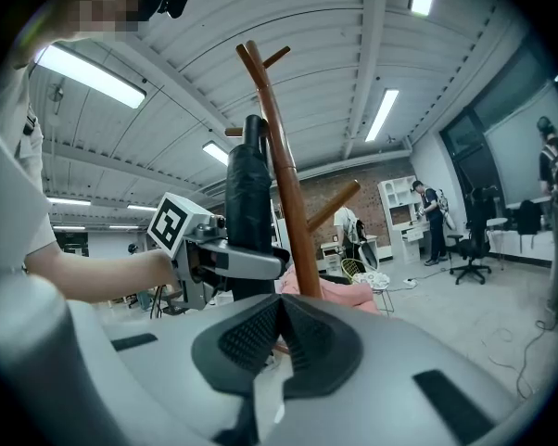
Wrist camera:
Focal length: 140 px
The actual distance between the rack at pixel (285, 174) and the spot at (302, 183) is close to 11 ft.
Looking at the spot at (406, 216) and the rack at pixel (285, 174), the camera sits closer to the rack at pixel (285, 174).
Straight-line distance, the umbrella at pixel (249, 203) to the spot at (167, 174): 10 ft.
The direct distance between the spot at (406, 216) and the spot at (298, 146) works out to 9 ft.
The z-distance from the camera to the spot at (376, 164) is 9 ft.
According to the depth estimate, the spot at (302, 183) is 11 ft from the camera.
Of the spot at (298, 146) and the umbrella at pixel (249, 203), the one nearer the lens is the umbrella at pixel (249, 203).
